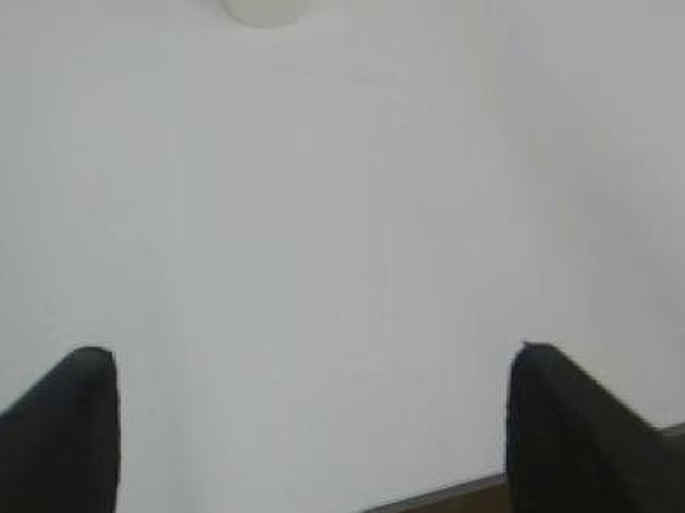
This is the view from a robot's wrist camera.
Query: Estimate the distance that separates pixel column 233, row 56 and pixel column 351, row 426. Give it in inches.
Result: 8.9 inches
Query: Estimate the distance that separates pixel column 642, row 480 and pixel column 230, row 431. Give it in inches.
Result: 11.4 inches
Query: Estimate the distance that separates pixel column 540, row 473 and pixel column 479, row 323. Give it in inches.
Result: 11.7 inches
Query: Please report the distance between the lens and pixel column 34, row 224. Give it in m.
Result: 0.410 meters
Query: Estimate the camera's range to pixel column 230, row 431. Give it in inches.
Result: 14.3 inches
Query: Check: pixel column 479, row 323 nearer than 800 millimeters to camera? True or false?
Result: True
